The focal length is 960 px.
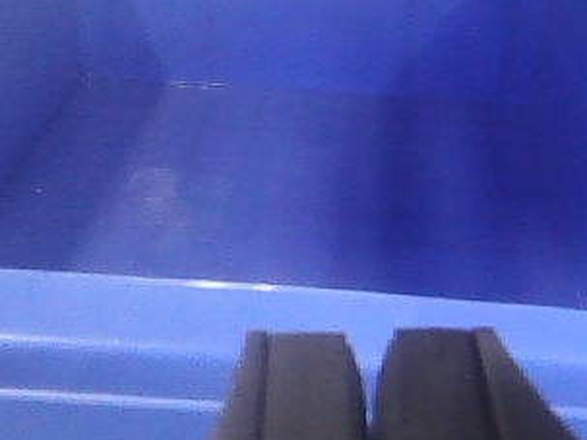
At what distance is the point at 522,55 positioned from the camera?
0.64 meters

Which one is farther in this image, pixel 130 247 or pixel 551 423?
pixel 130 247

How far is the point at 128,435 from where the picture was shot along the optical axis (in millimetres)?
216

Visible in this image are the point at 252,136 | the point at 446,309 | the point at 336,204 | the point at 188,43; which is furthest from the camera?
the point at 188,43

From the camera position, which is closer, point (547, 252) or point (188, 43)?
point (547, 252)

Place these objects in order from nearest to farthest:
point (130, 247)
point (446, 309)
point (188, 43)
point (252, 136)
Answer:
point (446, 309)
point (130, 247)
point (252, 136)
point (188, 43)

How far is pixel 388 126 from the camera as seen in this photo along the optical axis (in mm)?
618

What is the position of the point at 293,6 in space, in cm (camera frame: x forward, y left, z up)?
(63.6, 0.0, 14.3)

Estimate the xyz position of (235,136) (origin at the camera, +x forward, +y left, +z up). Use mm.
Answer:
(604, 36, 52)

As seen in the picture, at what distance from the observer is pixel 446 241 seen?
0.51m

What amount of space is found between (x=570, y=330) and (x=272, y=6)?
475mm

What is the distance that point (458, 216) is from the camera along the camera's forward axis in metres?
0.53

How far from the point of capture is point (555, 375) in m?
0.19

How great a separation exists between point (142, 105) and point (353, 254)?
0.692 feet

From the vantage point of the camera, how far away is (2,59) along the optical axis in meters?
0.53

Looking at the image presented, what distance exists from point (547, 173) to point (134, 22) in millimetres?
292

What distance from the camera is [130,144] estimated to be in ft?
1.94

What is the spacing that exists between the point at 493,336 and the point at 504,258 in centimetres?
39.9

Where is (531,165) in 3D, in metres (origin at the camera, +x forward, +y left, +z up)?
(0.578, -0.146, 0.033)

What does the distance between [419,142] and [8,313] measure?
0.43 meters

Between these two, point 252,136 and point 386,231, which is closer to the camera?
point 386,231

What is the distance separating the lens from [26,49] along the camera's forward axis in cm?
56.4

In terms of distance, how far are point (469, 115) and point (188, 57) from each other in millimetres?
196
